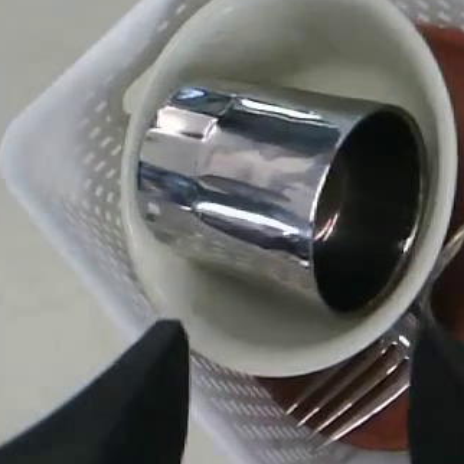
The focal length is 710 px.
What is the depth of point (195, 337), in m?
0.228
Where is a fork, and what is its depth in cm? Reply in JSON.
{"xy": [348, 394], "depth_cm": 24.4}
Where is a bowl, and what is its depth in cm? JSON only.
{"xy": [309, 30], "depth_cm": 23.1}
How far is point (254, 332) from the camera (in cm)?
23.3
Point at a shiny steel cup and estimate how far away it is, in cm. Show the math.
Position in the image: (287, 189)
Opposite edges: (262, 284), (297, 91)
Span in pixels = √((297 - 262)² + (284 - 91)²) = 196 px
True span ≈ 5.9 cm
Depth = focal length · true span / span in pixels = 710 · 5.9 / 196 = 21.4 cm
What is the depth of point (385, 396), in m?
0.239
